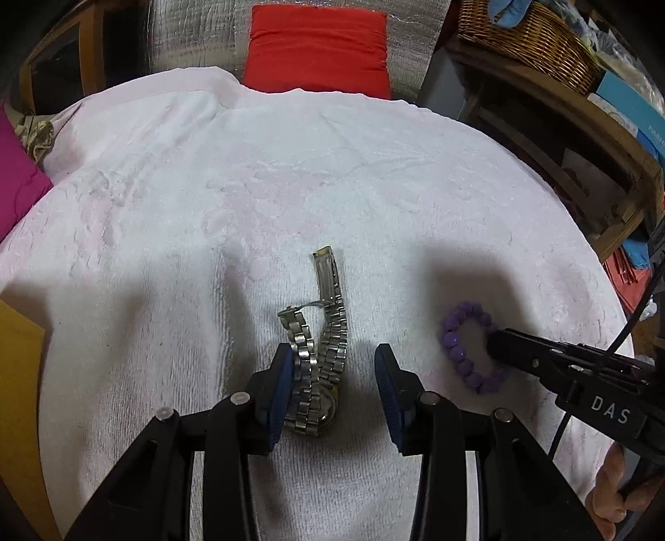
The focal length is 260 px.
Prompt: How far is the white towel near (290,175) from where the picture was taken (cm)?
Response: Its depth is about 19.8 cm.

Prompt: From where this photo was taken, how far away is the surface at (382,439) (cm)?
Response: 10.4 cm, roughly.

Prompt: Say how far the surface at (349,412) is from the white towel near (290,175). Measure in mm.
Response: Close to 181 mm.

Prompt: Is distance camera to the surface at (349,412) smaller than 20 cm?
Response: Yep.

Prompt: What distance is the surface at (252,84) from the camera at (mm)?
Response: Roughly 459 mm from the viewpoint.

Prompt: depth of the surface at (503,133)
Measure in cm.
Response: Roughly 65.7 cm.

